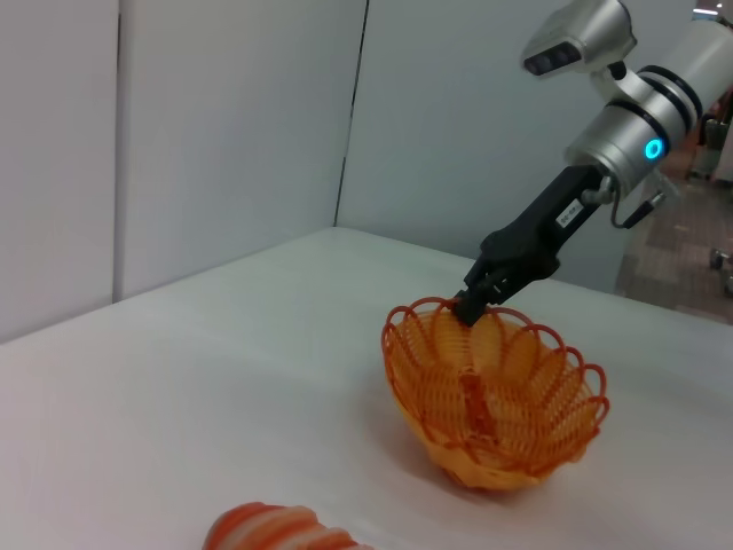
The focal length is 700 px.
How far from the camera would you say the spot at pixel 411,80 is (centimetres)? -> 87.5 centimetres.
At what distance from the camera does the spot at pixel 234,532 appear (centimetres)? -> 27.5 centimetres.
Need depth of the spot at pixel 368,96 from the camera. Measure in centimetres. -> Close to 89.7 centimetres.
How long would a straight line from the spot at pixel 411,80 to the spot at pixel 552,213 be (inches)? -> Looks like 17.9 inches.
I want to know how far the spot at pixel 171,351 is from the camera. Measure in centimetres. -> The spot at pixel 171,351 sits about 51.7 centimetres away.
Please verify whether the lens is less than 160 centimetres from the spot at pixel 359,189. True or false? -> true
